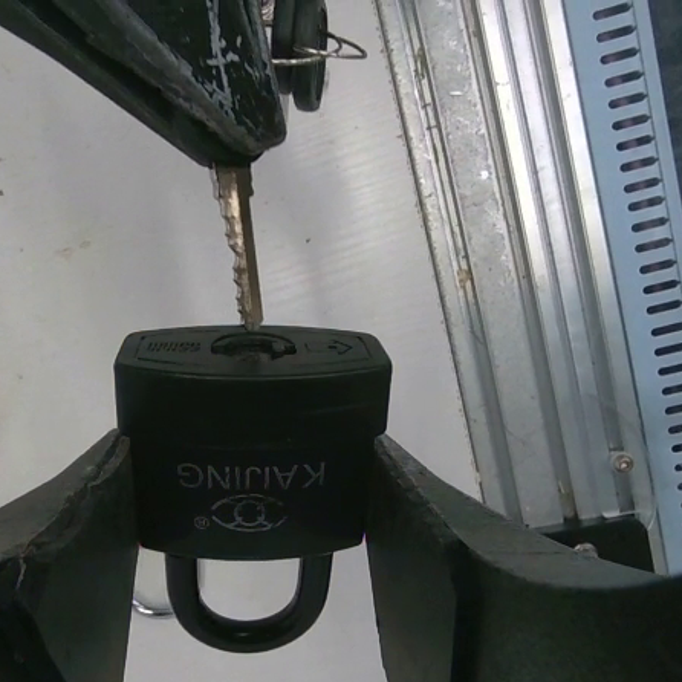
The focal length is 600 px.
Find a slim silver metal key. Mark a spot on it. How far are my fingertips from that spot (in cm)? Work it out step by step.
Where the fingertips would meet: pixel (256, 445), depth ≈ 14.9 cm
Slim silver metal key: pixel (242, 245), depth ≈ 12.8 cm
Forward = object depth - fingertip depth = 12.8 - 14.9 = -2.1 cm
Right of the fingertips ≈ -0.3 cm
Down from the fingertips ≈ -4.5 cm
Total distance = sqrt(forward^2 + right^2 + down^2) = sqrt((-2.1)^2 + (-0.3)^2 + (-4.5)^2) = 5.0 cm
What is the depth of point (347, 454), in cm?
12.6
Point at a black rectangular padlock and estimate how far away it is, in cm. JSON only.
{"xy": [253, 401], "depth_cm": 11.8}
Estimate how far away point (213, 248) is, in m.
0.341
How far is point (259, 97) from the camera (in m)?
0.120
